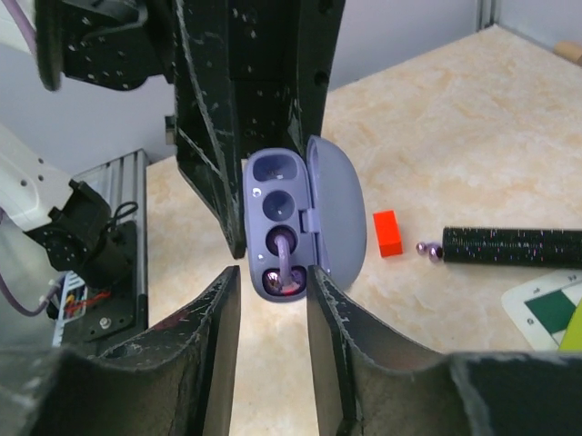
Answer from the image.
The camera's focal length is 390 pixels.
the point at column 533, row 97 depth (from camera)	22.6in
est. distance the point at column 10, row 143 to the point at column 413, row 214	18.0in
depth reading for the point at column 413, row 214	19.3in
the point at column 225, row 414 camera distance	3.7in
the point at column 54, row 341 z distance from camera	19.8in
